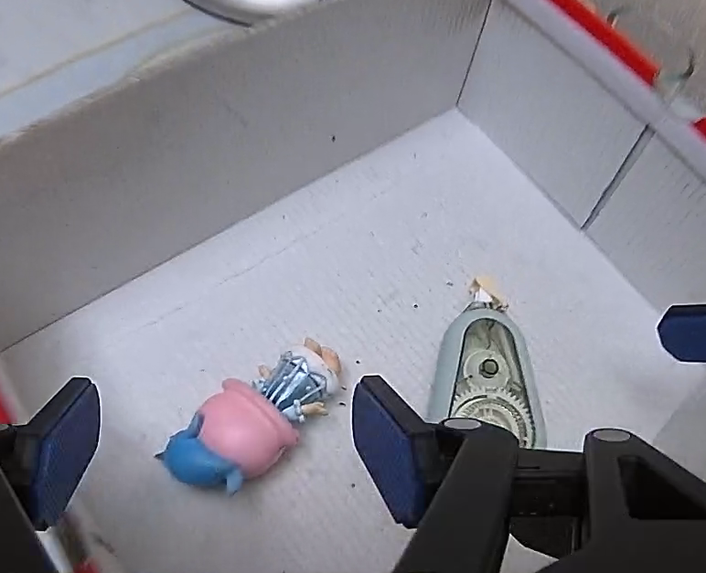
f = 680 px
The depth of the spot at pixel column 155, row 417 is 11 inches.
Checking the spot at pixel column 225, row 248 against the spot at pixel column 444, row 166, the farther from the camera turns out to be the spot at pixel column 444, row 166.
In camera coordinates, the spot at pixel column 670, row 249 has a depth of 12 inches.
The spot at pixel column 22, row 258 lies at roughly 9 inches from the camera.
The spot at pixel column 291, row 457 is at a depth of 11 inches.
